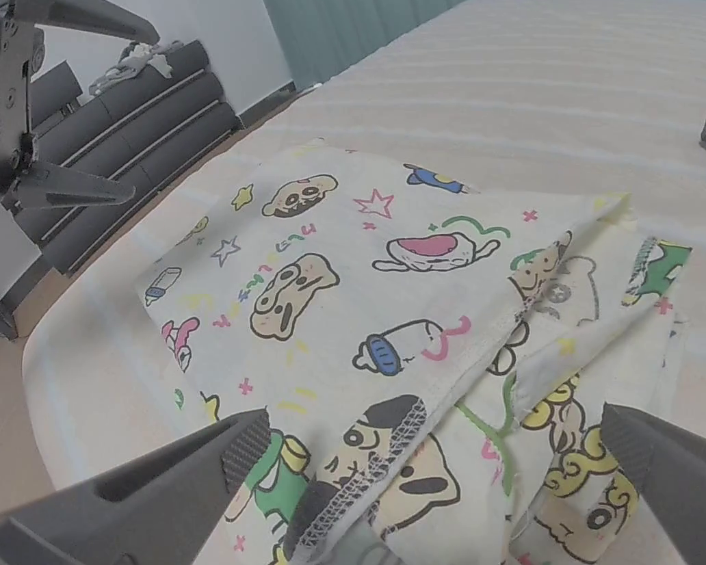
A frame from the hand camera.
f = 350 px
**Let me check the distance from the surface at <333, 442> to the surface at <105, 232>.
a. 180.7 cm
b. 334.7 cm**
a.

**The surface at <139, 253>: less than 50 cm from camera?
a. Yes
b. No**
a.

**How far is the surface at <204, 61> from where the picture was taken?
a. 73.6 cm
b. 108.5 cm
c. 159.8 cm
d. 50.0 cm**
c.

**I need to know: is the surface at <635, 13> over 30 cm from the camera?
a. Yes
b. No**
a.

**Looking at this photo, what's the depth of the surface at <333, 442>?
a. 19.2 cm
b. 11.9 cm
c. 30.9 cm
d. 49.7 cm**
b.

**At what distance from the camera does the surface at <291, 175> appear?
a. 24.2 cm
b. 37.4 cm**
a.

